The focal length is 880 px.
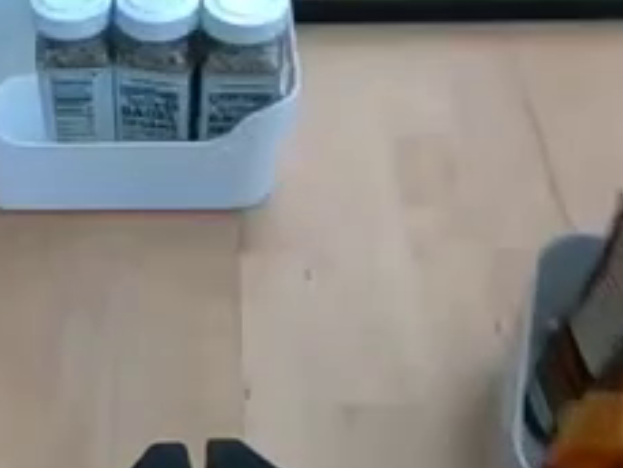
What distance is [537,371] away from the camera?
0.446 m

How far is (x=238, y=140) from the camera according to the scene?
48.0 centimetres

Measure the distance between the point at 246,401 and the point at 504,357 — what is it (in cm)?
13.4

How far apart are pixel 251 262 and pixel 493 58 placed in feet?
0.795

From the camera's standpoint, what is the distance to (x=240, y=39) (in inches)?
18.35

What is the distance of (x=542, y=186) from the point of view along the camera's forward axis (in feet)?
1.846

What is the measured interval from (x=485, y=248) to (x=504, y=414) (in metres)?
0.143

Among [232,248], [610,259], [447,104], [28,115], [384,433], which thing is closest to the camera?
[610,259]

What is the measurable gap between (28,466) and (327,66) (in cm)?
34.4

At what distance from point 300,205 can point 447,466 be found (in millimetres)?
178

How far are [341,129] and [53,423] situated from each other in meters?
0.268

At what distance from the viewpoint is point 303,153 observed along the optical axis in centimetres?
56.2

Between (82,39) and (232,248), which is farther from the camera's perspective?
(232,248)

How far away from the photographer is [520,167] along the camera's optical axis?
1.875 ft

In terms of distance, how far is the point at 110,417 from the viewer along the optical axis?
0.422 meters

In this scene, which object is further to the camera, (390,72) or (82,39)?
(390,72)

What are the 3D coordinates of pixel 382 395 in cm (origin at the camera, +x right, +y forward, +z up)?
(3.3, 45.2, -8.1)

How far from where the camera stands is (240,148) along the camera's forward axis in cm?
48.7

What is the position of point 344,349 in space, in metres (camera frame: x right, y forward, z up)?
(0.015, 0.468, -0.060)

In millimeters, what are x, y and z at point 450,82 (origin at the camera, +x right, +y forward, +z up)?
(84, 619, 96)

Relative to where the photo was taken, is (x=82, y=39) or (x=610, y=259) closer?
(x=610, y=259)

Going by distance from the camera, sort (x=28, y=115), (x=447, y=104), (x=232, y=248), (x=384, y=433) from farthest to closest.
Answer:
(x=447, y=104) → (x=28, y=115) → (x=232, y=248) → (x=384, y=433)

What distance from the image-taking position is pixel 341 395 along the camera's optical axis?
1.472ft
